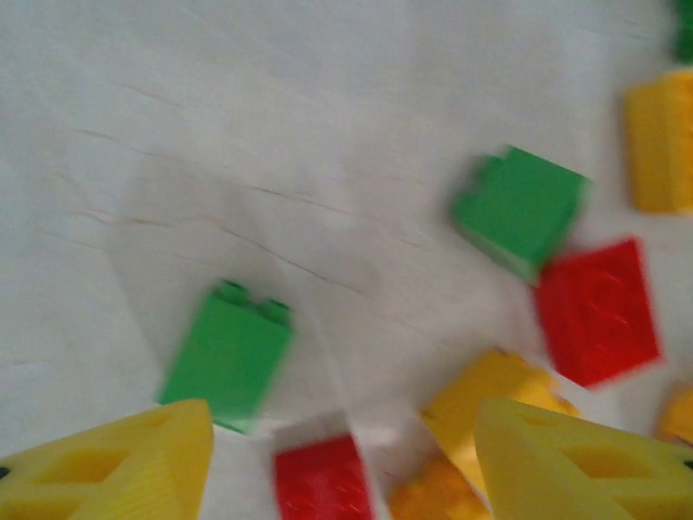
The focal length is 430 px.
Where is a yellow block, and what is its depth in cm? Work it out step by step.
Pixel: (661, 141)
Edges: (657, 79), (657, 213)
Apparent span = 213 - 79 = 134 px
Physical span ~ 4.7 cm
Depth = focal length * physical span / apparent span = 430 * 4.7 / 134 = 15.1 cm
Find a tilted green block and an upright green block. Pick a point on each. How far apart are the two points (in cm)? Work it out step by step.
Tilted green block: at (520, 208), depth ~ 13.6 cm
Upright green block: at (229, 351), depth ~ 13.4 cm
Offset in the image plane ~ 10.3 cm
Depth offset = 13.6 - 13.4 = 0.2 cm
Straight-line distance = sqrt(offset in the image plane**2 + depth offset**2) = sqrt(10.3**2 + 0.2**2) = 10.3 cm
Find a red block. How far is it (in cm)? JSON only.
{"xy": [598, 311], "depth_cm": 14.7}
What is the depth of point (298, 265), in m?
0.150
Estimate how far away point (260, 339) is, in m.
0.135
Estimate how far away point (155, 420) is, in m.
0.079
